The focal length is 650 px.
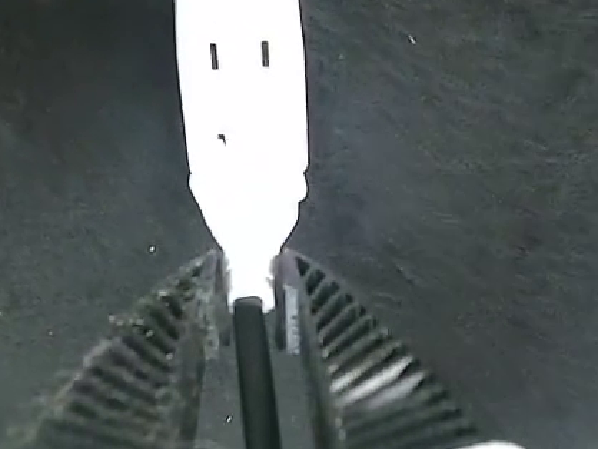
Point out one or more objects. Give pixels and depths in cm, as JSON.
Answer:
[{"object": "white outlet socket", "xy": [243, 126], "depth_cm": 14.3}]

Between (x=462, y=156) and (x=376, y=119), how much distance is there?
0.028m

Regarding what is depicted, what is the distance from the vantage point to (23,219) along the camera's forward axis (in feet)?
0.615

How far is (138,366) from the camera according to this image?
0.101 meters

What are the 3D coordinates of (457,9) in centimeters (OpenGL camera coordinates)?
(4.1, 5.5, -16.5)

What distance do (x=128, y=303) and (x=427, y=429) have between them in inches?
5.27

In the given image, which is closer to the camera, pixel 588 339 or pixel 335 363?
pixel 335 363

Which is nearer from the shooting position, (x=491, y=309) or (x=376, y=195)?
(x=376, y=195)

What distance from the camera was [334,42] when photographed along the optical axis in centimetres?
16.7

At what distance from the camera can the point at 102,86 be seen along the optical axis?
0.170 meters

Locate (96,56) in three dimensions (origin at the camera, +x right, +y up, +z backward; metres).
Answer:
(-0.052, 0.044, -0.166)

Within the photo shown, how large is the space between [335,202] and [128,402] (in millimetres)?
107

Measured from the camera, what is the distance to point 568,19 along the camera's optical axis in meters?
0.168

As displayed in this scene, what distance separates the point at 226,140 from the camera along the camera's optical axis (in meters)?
0.144

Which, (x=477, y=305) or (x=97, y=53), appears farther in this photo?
(x=477, y=305)

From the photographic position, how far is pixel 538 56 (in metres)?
0.172

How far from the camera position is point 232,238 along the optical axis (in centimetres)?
13.8

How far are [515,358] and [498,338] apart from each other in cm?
1.1
